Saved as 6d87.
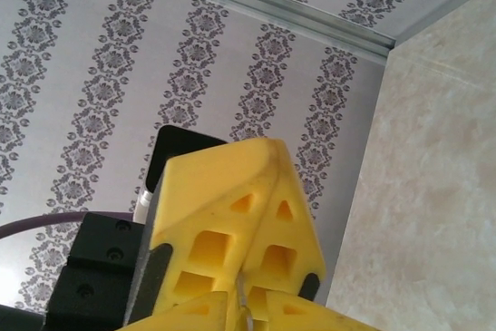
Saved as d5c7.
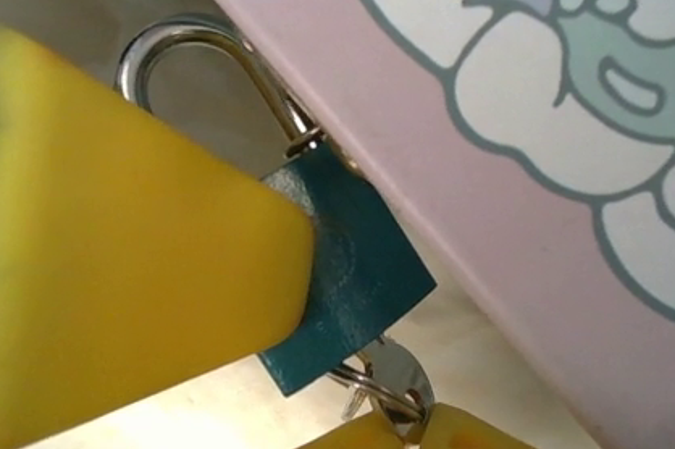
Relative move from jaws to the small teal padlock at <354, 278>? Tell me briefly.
Estimate: 8 mm left, 30 mm up and 2 mm back.
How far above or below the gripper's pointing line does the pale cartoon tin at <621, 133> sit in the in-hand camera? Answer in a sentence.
Go 56 mm up.
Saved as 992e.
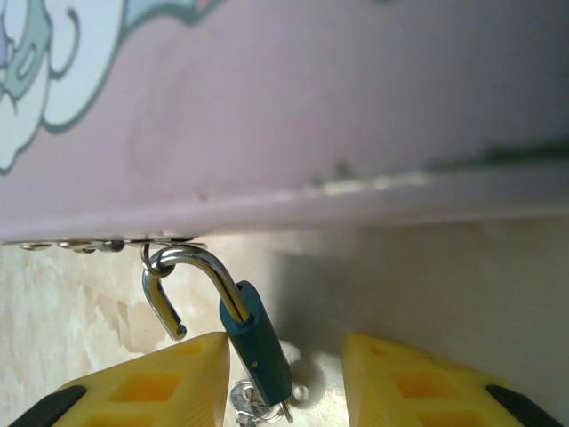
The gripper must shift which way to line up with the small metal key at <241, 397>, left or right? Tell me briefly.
Left.
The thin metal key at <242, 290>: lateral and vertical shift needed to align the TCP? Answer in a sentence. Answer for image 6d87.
That's 2 mm left and 3 mm up.
